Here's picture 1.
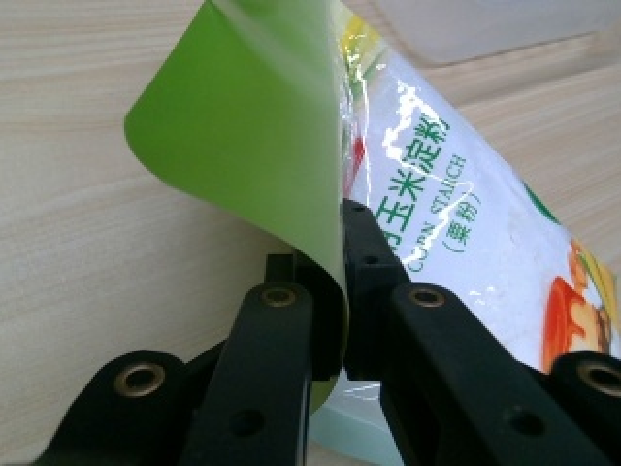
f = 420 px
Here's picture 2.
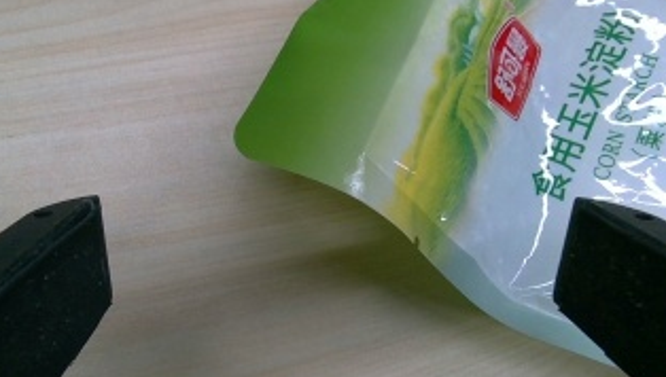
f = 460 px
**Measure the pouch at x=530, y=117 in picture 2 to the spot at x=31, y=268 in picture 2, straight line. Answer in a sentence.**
Going straight from the pouch at x=530, y=117 in picture 2 to the spot at x=31, y=268 in picture 2 covers 15.2 cm.

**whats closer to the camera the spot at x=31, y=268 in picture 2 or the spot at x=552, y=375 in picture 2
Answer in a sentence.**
Of the two, the spot at x=31, y=268 in picture 2 and the spot at x=552, y=375 in picture 2, the one nearest the camera is the spot at x=31, y=268 in picture 2.

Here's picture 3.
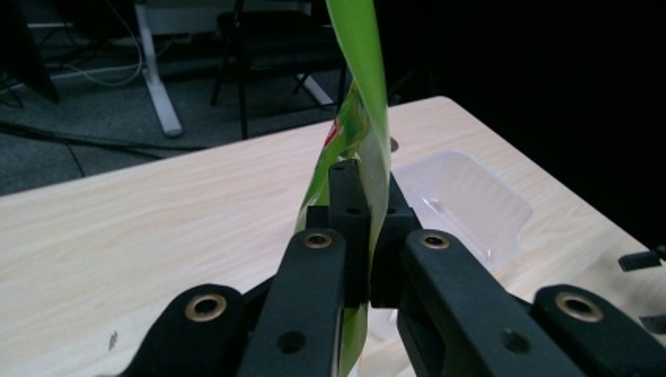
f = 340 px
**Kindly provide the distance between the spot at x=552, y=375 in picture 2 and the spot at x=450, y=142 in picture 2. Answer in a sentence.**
Measured in 3D, the distance from the spot at x=552, y=375 in picture 2 to the spot at x=450, y=142 in picture 2 is 9.2 cm.

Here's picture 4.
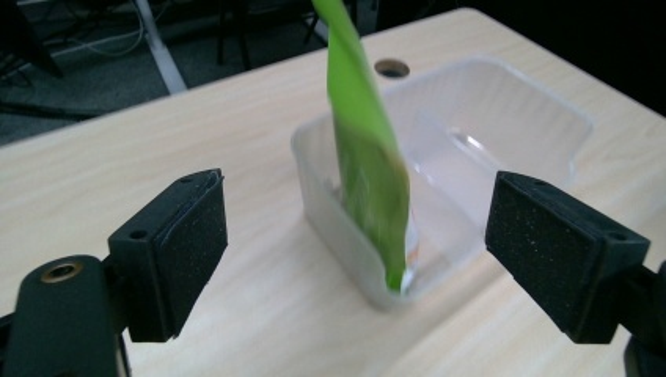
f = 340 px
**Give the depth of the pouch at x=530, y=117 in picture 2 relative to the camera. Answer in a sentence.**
The pouch at x=530, y=117 in picture 2 lies at roughly 16.2 cm from the camera.

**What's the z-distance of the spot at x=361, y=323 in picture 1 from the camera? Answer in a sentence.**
Looking through the camera, the spot at x=361, y=323 in picture 1 is about 8.5 cm away.

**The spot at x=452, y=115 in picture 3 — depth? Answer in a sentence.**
In camera coordinates, the spot at x=452, y=115 in picture 3 has a depth of 70.5 cm.

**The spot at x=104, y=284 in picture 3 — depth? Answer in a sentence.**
The depth of the spot at x=104, y=284 in picture 3 is 34.3 cm.

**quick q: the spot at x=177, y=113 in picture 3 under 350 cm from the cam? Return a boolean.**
true

